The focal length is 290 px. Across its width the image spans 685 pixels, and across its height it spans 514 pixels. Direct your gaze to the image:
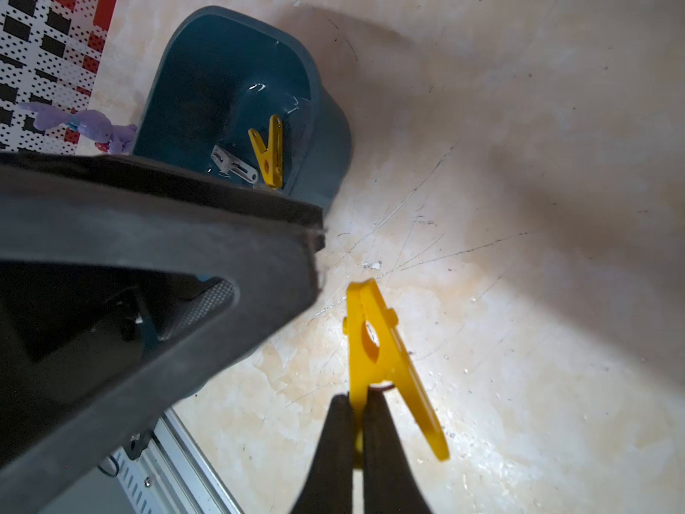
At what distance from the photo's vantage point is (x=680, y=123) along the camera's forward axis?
0.431ft

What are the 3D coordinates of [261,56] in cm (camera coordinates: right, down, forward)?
(-6.1, -14.2, 21.9)

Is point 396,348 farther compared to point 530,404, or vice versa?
point 530,404

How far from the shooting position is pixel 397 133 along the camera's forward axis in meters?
0.201

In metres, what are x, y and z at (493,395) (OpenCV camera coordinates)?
(0.091, 0.077, 0.169)

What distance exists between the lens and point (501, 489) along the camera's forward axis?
166 mm

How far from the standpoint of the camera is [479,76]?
6.90 inches

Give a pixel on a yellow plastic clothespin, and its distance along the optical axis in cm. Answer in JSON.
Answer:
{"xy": [374, 351], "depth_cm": 8.7}

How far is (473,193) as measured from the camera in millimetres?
176

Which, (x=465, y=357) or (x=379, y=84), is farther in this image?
(x=379, y=84)

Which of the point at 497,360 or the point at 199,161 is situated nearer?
the point at 497,360

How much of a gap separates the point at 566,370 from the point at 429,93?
0.578 feet

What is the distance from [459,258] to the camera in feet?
0.588

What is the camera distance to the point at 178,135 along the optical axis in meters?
0.255

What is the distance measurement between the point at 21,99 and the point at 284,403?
0.539m

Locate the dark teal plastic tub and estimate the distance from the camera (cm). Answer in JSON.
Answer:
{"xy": [319, 102], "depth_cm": 15.3}

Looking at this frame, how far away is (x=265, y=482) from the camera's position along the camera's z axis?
0.826ft

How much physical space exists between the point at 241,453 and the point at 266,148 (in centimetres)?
25.6

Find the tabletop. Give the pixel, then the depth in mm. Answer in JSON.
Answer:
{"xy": [564, 267], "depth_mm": 153}

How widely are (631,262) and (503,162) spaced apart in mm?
80

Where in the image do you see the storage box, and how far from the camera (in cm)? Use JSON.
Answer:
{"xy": [208, 57], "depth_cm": 23.3}
